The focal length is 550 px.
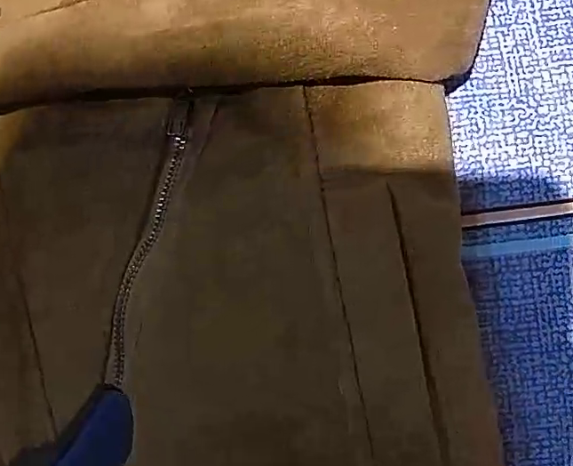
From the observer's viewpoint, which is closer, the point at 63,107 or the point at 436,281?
the point at 436,281

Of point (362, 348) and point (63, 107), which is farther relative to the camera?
point (63, 107)

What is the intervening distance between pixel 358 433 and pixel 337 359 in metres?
0.026

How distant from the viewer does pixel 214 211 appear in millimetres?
201

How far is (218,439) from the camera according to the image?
0.599 feet

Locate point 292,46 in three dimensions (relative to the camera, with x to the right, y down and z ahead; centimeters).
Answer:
(0.1, -6.5, 18.3)

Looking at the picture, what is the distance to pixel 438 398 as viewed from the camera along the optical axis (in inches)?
6.81

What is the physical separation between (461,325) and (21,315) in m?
0.188

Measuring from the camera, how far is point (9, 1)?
227mm

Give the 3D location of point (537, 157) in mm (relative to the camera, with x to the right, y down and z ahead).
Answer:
(101, -31, 205)

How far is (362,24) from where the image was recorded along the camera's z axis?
0.178 m

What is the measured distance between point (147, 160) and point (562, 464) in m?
0.208

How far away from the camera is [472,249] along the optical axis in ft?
0.690

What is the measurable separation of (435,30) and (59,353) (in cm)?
19.7

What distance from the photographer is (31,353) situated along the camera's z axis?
22.2 centimetres

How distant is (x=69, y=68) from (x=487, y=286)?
0.640ft

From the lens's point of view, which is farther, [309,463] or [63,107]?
[63,107]

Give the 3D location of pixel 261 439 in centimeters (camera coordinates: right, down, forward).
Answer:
(-1.0, 7.1, 17.9)

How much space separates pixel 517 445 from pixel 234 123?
0.556 feet

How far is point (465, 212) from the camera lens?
0.698 ft

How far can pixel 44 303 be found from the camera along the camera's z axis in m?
0.223
